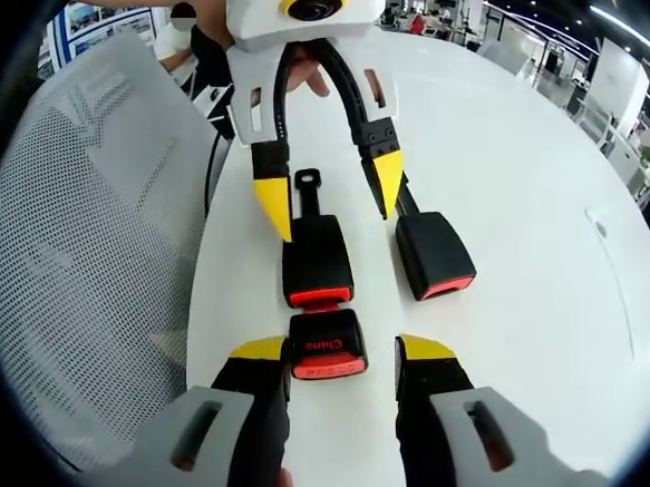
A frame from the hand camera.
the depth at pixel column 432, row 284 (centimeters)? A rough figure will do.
Approximately 15 cm.
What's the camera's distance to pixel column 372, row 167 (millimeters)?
Approximately 140 mm.
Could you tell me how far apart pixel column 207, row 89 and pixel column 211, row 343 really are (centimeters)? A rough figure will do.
Approximately 69 cm.
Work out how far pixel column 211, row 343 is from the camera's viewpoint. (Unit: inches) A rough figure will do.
Approximately 6 in.
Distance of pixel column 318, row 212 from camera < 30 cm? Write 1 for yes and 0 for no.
1
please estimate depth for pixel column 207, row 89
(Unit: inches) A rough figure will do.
Approximately 21 in.
